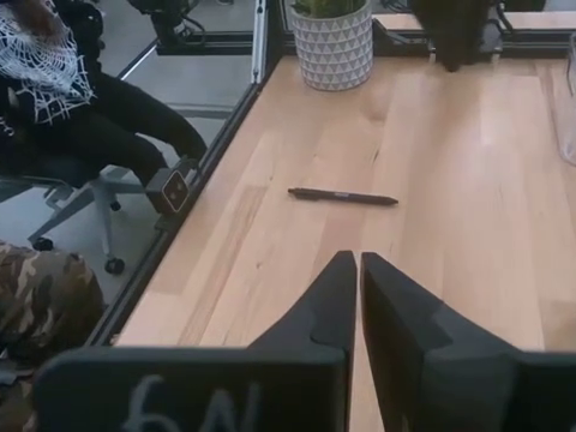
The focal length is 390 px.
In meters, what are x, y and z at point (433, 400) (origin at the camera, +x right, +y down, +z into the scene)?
(0.022, 0.027, 0.056)

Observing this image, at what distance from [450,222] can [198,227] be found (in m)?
0.312

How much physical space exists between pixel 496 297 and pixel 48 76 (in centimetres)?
119.6

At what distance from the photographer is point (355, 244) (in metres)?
0.448

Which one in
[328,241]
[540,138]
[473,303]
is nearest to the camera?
[473,303]

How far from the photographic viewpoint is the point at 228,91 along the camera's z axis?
7.963 ft

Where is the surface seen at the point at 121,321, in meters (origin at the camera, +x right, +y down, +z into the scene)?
(-0.178, 0.114, 0.435)

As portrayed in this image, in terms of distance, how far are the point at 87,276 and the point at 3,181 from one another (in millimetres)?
842

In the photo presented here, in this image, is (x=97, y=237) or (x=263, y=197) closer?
(x=263, y=197)

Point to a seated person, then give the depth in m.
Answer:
[45,84], 1.095 m

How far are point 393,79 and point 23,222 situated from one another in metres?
1.888

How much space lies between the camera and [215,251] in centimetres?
47.8

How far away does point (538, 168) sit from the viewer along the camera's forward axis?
475mm

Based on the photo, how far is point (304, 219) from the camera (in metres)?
0.488

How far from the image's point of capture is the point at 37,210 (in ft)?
6.349

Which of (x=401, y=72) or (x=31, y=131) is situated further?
(x=31, y=131)

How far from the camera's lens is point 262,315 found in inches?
16.08

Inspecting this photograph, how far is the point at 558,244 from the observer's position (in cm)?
39.9
